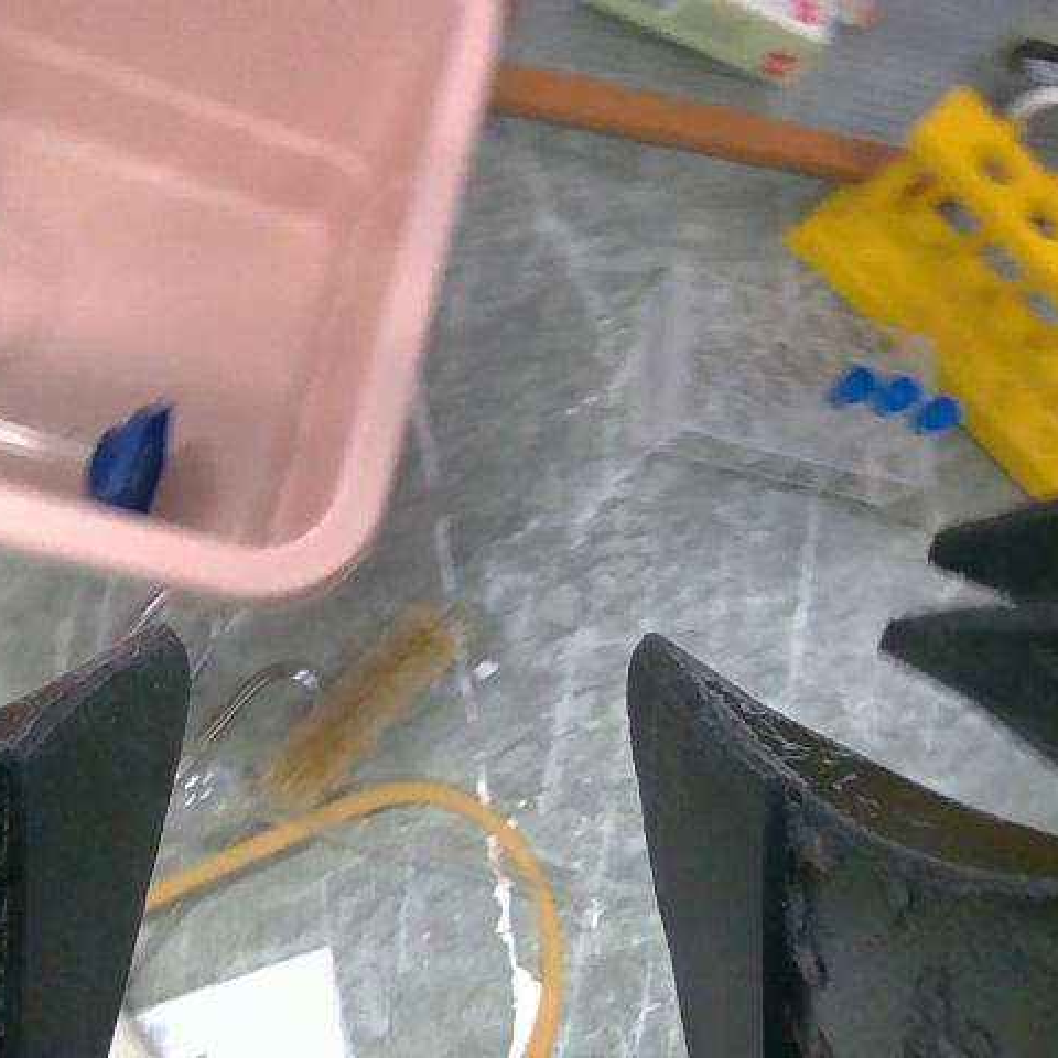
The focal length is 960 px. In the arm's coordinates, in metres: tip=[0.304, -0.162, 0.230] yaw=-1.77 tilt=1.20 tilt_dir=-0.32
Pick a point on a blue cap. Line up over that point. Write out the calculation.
Blue cap: pixel (133, 446)
Going straight down, the gripper lands at: (256, 745)
Gap right in the image: about -0.053 m
Gap up in the image: about 0.094 m
Image right, in the arm's axes = (cos(yaw), sin(yaw)) = (cos(-1.77), sin(-1.77)) = (-0.198, -0.980)
Image up, in the arm's axes = (-sin(yaw), cos(yaw)) = (0.980, -0.198)
Move = gap right * image right + gap up * image up = -0.053 * (-0.198, -0.980) + 0.094 * (0.980, -0.198) = (0.103, 0.033) m
Target = tip + move = (0.304, -0.162) + (0.103, 0.033) = (0.407, -0.129) m
Distance to move = sqrt(0.103^2 + 0.033^2) = 0.108 m
Lined up before moving (within 0.02 m)? 0.108 >= 0.02, so no
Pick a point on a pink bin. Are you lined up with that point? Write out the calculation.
Pink bin: pixel (203, 153)
Going straight down, the gripper lands at: (256, 745)
Gap right in the image: about -0.039 m
Gap up in the image: about 0.228 m
Image right, in the arm's axes = (cos(yaw), sin(yaw)) = (cos(-1.77), sin(-1.77)) = (-0.198, -0.980)
Image up, in the arm's axes = (-sin(yaw), cos(yaw)) = (0.980, -0.198)
Move = gap right * image right + gap up * image up = -0.039 * (-0.198, -0.980) + 0.228 * (0.980, -0.198) = (0.231, -0.007) m
Target = tip + move = (0.304, -0.162) + (0.231, -0.007) = (0.535, -0.169) m
Distance to move = sqrt(0.231^2 + (-0.007)^2) = 0.231 m
Lined up (within 0.02 m)? 0.231 >= 0.02, so no
